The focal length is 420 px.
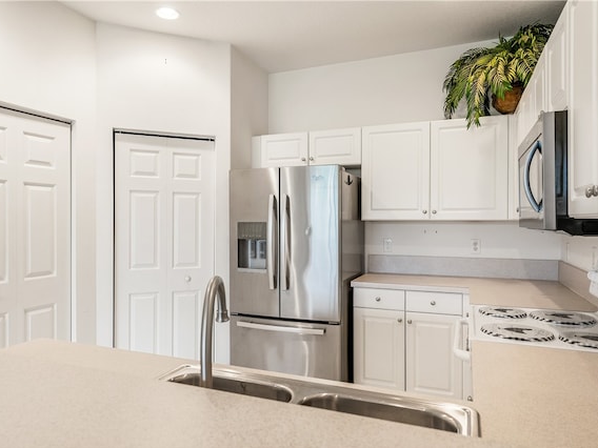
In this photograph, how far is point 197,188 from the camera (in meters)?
3.15

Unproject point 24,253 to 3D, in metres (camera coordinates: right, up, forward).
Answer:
(-1.64, -0.18, 2.46)

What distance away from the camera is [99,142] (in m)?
2.84

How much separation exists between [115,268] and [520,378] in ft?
8.49

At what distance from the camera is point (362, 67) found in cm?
348

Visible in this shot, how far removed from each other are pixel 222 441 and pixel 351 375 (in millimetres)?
2583

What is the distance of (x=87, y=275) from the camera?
279cm

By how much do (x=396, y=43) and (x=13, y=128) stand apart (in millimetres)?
2644

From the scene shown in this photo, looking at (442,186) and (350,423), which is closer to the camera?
(350,423)

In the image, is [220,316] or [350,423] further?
[220,316]

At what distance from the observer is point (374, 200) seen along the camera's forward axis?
10.1 feet

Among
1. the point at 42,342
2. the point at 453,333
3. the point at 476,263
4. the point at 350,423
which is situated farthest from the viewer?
the point at 476,263

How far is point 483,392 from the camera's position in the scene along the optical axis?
41.9 inches

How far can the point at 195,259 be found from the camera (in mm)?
3131

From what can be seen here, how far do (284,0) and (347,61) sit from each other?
1090 millimetres

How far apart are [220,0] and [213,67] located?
2.12ft

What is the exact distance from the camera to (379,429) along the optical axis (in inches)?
21.5

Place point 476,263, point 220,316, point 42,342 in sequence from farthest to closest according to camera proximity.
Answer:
point 476,263 > point 42,342 > point 220,316

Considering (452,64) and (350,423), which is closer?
(350,423)

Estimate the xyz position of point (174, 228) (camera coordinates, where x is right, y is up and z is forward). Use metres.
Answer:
(-0.93, -0.04, 3.08)

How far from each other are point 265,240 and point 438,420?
2017 millimetres

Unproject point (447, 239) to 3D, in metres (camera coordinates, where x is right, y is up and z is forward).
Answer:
(1.14, -0.12, 3.20)

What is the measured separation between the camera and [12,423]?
0.56 m
